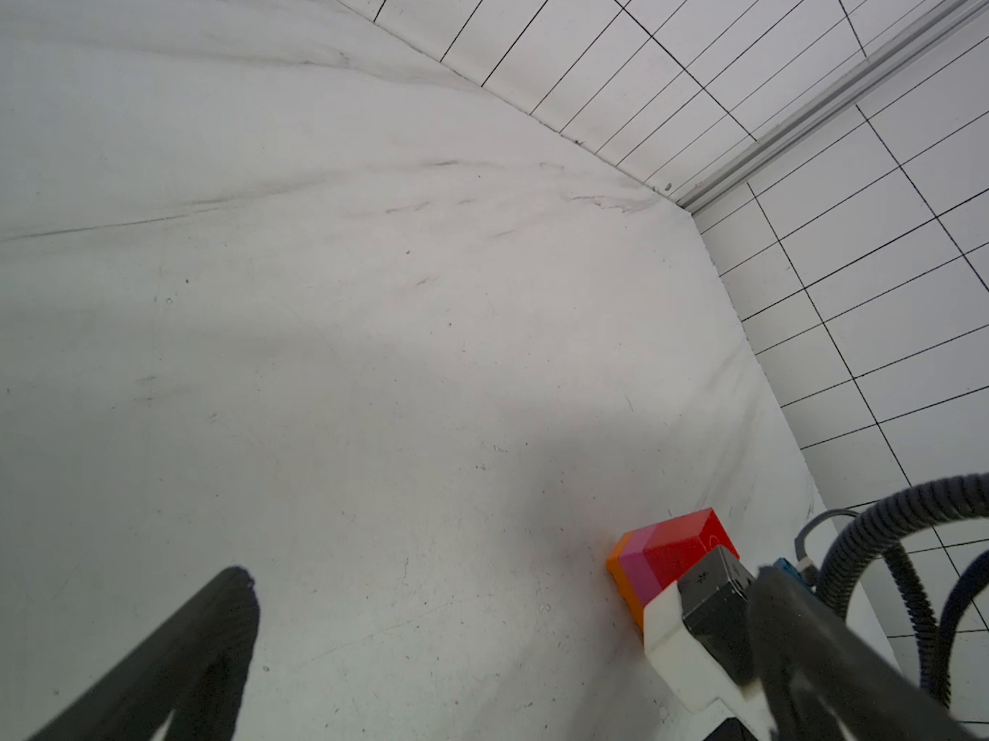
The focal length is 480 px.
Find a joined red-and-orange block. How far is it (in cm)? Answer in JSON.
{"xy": [654, 553], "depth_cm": 28.7}
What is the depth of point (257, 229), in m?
0.252
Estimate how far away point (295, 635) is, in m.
0.185
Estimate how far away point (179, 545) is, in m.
0.174
